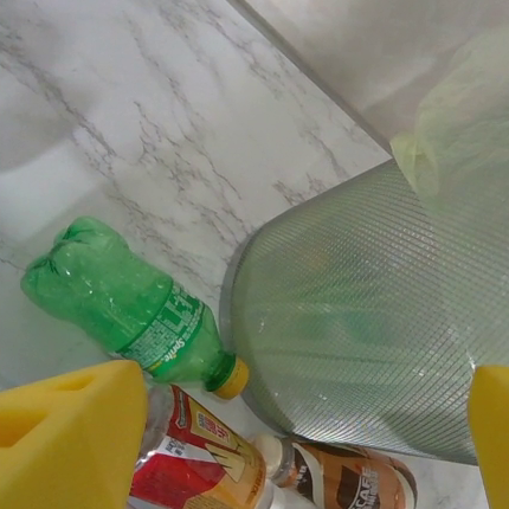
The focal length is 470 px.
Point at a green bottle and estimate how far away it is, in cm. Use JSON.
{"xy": [89, 282], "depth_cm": 26.8}
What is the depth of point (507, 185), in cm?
20.5
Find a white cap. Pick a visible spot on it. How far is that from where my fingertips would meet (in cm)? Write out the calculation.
Where the fingertips would meet: pixel (307, 386), depth: about 9.5 cm
White cap: pixel (269, 444), depth: about 35.4 cm
Ahead = object depth - fingertip depth = 35.4 - 9.5 = 25.9 cm
Right of the fingertips: about -2.6 cm
Down from the fingertips: about 12.6 cm
Straight-line distance = sqrt(ahead^2 + right^2 + down^2) = sqrt(25.9^2 + (-2.6)^2 + 12.6^2) = 28.9 cm
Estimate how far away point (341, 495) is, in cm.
36.9
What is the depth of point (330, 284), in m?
0.296
